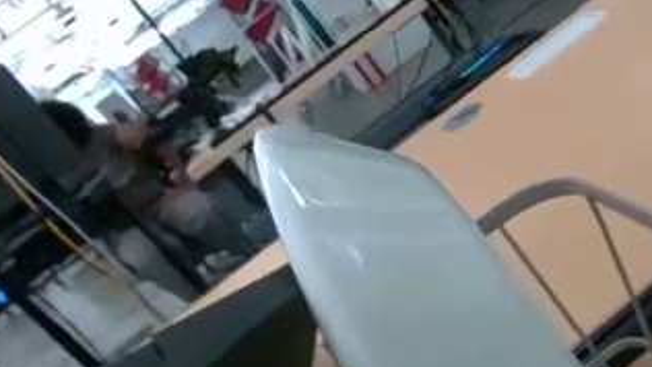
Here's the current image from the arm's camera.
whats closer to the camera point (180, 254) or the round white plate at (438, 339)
The round white plate at (438, 339)
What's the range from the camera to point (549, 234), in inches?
22.5 in
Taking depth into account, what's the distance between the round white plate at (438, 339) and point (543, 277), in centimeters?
45.6 cm
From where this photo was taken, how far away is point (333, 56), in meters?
2.331 m
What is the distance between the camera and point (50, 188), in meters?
2.428 m
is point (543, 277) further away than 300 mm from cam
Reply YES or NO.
YES
